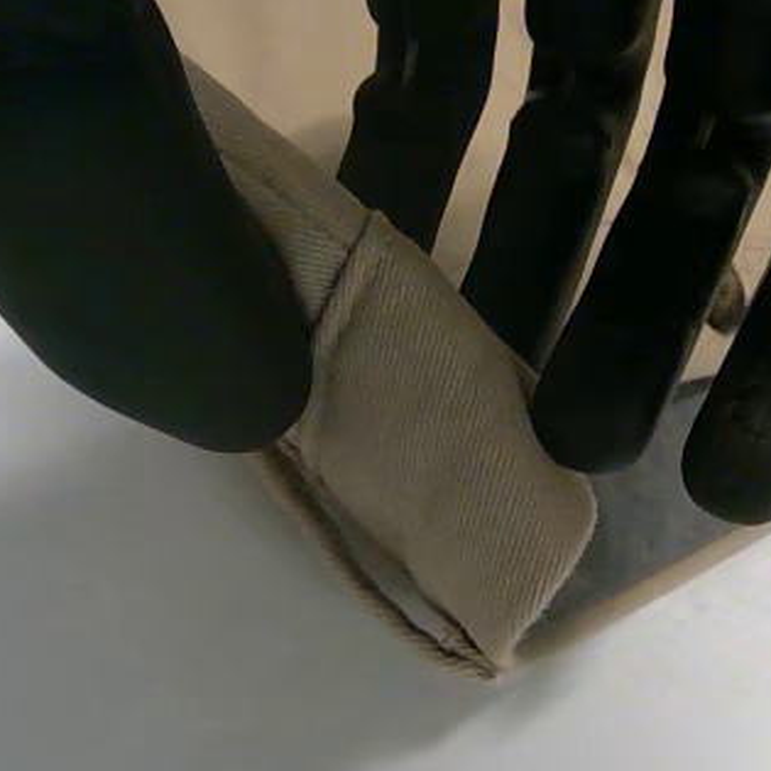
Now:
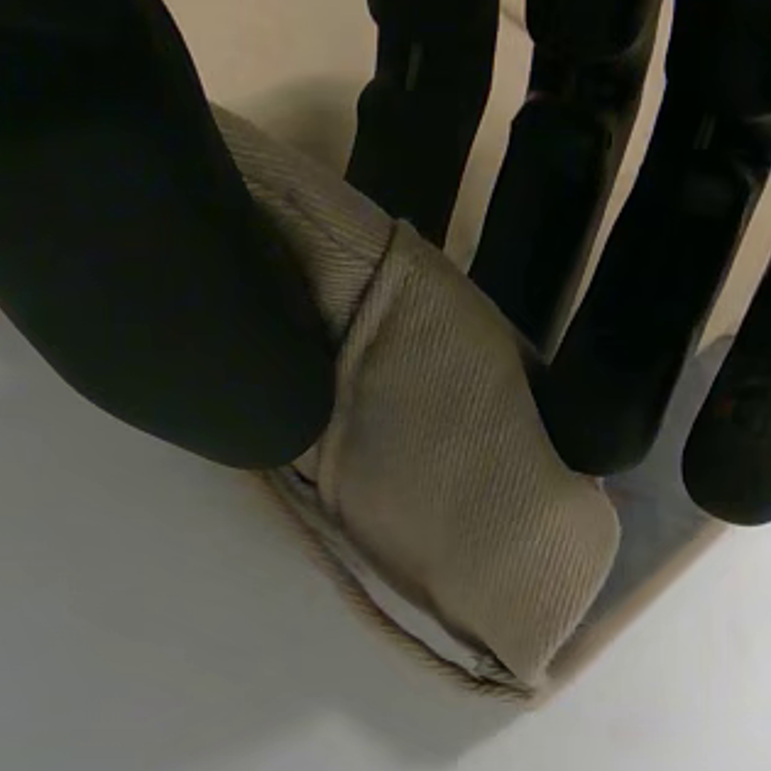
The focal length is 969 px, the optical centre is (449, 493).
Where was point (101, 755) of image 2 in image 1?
out of view
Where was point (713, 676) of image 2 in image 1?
out of view
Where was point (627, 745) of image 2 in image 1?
out of view
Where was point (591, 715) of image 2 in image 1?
out of view
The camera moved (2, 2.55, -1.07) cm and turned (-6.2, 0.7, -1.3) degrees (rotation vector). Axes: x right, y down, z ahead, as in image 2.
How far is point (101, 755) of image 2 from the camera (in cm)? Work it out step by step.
Match in image 1: out of view, so can't triangulate
Depth ~ 12.9 cm
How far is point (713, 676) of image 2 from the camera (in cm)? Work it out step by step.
Match in image 1: out of view, so can't triangulate
Depth ~ 18.6 cm
